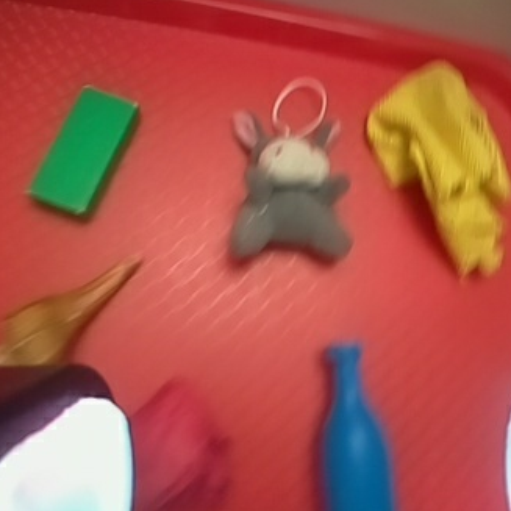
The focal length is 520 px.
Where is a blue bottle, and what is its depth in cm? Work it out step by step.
Location: (358, 463)
Endpoints: (320, 465), (389, 460)
Size in pixels = sqrt((389 - 320)^2 + (465 - 460)^2) = 69 px
Real size ≈ 3.1 cm
Depth = focal length * real size / size in pixels = 520 * 3.1 / 69 = 23.4 cm
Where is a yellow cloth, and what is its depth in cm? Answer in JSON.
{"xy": [444, 161], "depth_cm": 26.0}
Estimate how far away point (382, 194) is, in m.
0.284
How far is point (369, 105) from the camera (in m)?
0.297
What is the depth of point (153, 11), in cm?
28.3
